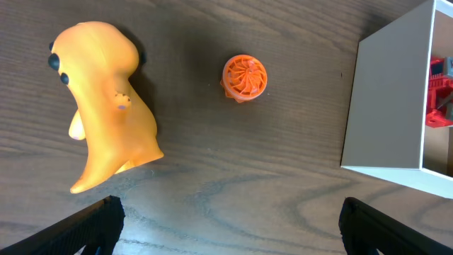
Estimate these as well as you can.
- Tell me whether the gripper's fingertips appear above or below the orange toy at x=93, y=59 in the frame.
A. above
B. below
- B
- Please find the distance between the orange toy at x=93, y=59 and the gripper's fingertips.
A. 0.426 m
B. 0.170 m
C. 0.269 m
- B
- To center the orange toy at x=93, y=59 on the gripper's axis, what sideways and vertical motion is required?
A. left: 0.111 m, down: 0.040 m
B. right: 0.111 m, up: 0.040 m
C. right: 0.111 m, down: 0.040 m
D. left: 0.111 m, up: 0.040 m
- D
